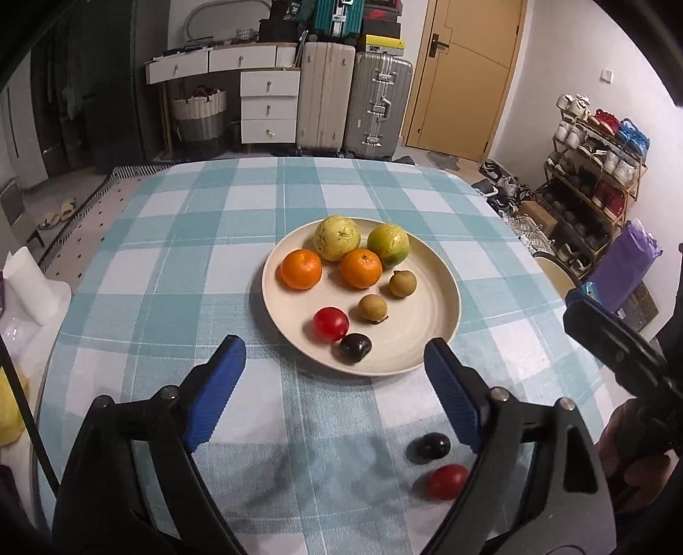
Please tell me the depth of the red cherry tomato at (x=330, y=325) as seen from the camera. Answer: 8.3 inches
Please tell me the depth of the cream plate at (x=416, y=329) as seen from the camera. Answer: 9.6 inches
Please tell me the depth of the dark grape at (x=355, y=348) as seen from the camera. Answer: 7.9 inches
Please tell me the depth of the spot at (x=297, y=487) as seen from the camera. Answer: 5.4 inches
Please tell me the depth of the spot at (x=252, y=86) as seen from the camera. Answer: 47.3 inches
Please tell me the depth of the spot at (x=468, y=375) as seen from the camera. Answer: 3.1 inches
